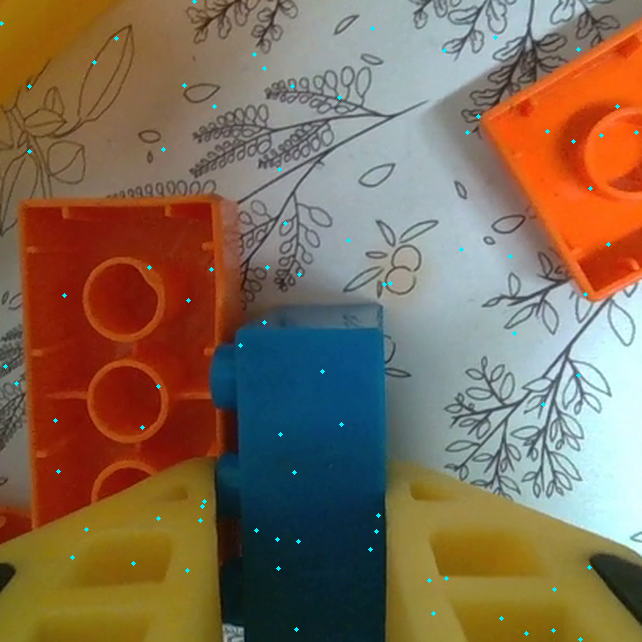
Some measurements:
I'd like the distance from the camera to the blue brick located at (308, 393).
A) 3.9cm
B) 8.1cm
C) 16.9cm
B) 8.1cm

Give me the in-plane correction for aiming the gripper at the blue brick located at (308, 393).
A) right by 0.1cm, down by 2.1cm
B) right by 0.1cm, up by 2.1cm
B) right by 0.1cm, up by 2.1cm

